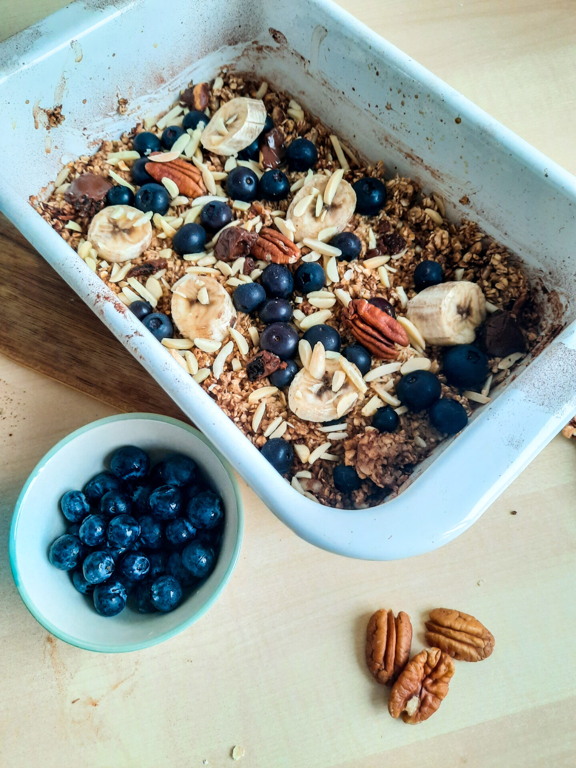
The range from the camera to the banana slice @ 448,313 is 31 centimetres.
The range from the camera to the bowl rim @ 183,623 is 29 centimetres.
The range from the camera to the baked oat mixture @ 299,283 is 33 centimetres.
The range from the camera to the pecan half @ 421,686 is 31 centimetres.
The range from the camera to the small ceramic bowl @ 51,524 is 31 centimetres.
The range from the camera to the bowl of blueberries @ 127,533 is 30 centimetres.
